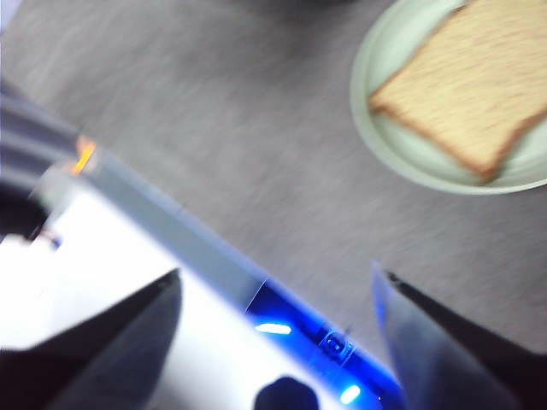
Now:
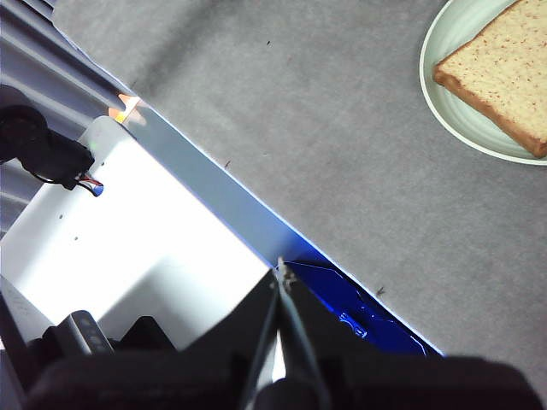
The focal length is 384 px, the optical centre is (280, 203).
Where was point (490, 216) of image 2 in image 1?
[442, 244]
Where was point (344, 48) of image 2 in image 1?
[284, 80]
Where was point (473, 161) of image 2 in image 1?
[420, 188]
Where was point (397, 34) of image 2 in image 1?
[334, 62]
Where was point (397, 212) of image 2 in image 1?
[353, 246]
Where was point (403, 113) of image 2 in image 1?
[348, 143]
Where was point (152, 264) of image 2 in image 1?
hidden
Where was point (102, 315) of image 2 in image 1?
hidden
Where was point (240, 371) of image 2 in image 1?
on the gripper
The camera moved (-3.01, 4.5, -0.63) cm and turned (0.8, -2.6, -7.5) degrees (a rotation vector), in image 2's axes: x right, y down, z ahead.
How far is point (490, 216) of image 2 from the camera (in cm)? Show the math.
In image 1: (442, 244)
Lens distortion: small
Without the rotation = (442, 244) rotated by (-0.8, 2.6, 7.5) degrees = (456, 273)
Parallax in y = 273 - 216 = 57 px
Pixels from centre = 273 - 203 = 70 px
Depth = (focal length × move down - pixels from centre × move ahead) / parallax = (384 × 4.5 - 70 × (-0.63)) / 57 = (1728 - (-44.1)) / 57 = 1772.1 / 57 = 31.1 cm
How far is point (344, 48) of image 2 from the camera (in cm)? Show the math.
In image 1: (284, 80)
Lens distortion: small
Without the rotation = (284, 80) rotated by (-0.8, 2.6, 7.5) degrees = (317, 88)
Parallax in y = 88 - 48 = 40 px
Pixels from centre = 88 - 203 = -115 px
Depth = (focal length × move down - pixels from centre × move ahead) / parallax = (384 × 4.5 - (-115) × (-0.63)) / 40 = (1728 - 72.45) / 40 = 1655.55 / 40 = 41.4 cm
